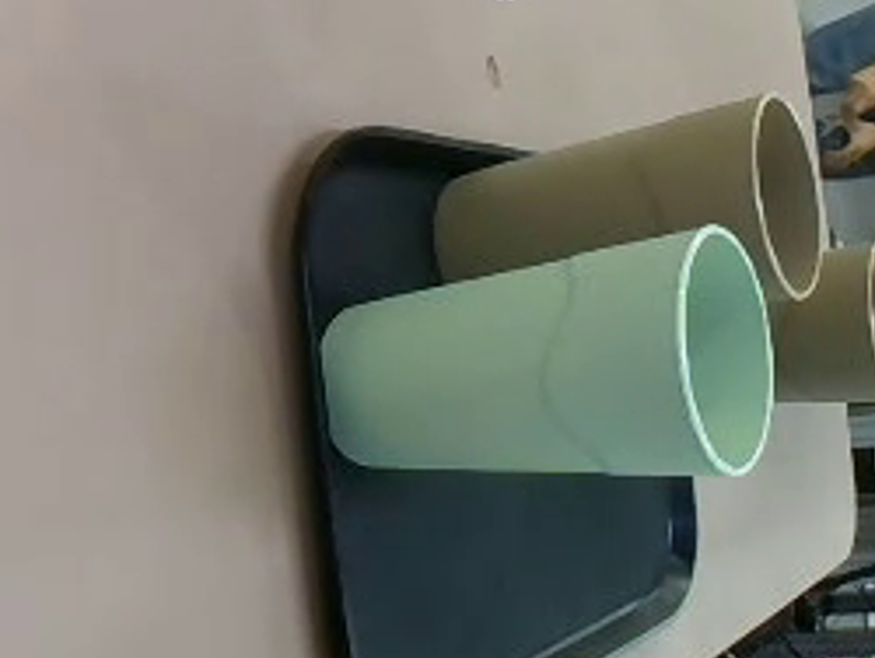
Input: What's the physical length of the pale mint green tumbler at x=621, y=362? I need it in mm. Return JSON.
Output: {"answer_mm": 170}
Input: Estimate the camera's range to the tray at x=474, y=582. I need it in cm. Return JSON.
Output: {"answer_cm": 56.5}
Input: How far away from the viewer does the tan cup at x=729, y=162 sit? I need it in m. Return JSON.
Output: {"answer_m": 0.486}
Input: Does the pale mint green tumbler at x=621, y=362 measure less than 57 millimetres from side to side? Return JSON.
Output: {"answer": false}
